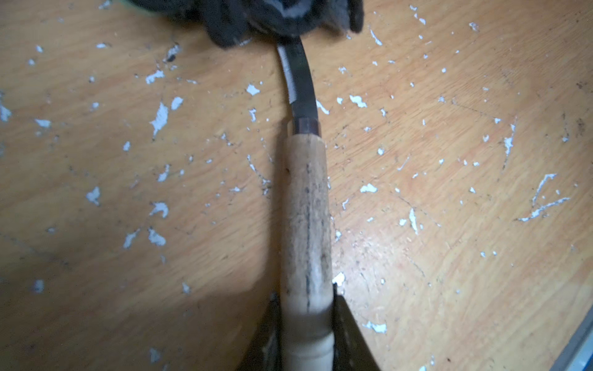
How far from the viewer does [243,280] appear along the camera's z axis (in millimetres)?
97

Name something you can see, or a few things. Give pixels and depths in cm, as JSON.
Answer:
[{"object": "held sickle", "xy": [304, 209], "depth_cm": 8.8}, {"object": "blade", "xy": [298, 81], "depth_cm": 11.0}]

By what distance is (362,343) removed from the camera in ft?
0.22

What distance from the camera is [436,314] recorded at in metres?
0.12

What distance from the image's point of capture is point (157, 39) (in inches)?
4.05

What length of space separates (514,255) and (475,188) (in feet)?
0.16

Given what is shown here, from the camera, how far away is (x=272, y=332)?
0.235 feet

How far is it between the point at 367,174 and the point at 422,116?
0.06 m

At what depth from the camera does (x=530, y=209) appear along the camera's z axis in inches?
5.71

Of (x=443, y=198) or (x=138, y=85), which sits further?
(x=443, y=198)

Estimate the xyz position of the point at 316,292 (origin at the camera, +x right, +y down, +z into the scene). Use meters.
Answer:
(0.005, 0.038, 0.081)

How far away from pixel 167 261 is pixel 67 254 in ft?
0.12

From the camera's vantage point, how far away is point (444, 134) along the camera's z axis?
0.14 meters

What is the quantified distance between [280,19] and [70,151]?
0.361 feet

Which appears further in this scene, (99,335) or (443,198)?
(443,198)

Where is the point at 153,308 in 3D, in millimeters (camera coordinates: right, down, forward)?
(-63, 48, 87)

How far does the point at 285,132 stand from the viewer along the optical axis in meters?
0.11
